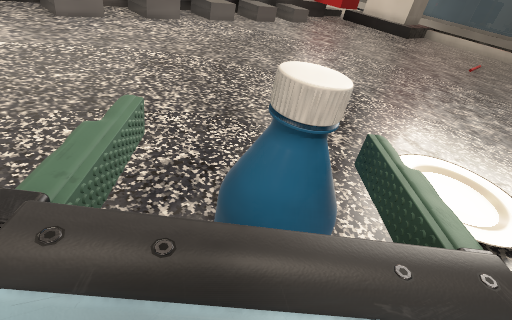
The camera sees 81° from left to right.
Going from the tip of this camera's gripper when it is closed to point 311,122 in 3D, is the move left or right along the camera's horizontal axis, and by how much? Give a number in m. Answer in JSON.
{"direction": "right", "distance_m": 0.021}

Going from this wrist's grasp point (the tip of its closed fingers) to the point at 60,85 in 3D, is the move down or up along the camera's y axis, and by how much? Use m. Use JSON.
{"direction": "up", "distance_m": 0.101}

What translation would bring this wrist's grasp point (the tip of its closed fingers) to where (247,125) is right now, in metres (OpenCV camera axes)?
(-0.014, -0.040, 0.315)

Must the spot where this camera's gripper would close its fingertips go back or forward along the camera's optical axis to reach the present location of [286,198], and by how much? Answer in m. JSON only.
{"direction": "back", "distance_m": 0.022}

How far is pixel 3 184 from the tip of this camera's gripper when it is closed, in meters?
0.269

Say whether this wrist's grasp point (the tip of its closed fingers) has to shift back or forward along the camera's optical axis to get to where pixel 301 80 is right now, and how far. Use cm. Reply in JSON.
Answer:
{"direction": "back", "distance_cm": 4.1}

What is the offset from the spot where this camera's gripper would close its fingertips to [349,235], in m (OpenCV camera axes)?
(0.095, 0.091, 0.155)

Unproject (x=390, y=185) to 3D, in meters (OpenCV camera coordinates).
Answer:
(0.057, 0.011, 0.127)

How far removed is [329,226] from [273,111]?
0.062 m

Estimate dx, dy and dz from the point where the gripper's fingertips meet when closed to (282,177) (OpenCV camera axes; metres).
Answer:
(0.011, 0.021, -0.023)

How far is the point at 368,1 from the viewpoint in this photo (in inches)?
75.14

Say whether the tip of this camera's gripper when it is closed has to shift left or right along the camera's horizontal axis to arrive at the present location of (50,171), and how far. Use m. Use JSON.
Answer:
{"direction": "left", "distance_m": 0.060}

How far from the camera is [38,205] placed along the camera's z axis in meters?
0.061

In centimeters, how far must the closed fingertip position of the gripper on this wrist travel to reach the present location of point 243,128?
30.7

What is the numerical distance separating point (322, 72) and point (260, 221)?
0.228 feet

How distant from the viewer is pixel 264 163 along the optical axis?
0.132 meters

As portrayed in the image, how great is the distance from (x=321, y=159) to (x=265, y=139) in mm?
26

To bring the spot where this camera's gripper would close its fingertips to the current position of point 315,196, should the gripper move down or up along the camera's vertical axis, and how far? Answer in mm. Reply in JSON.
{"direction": "down", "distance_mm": 30}

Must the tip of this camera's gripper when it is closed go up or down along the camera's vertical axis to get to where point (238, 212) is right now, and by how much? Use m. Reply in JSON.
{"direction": "down", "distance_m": 0.038}

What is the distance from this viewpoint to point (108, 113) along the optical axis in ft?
0.399
